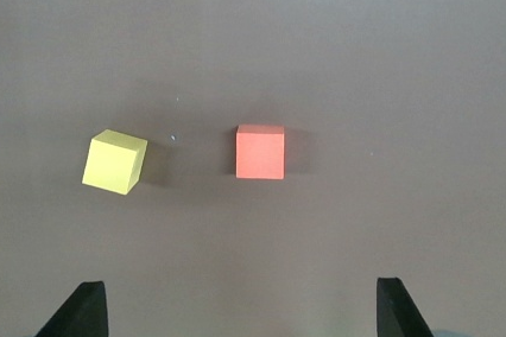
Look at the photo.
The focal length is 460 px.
How far must you still advance to be level with the orange cube in millimetres? Format: JSON
Answer:
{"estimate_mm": 430}
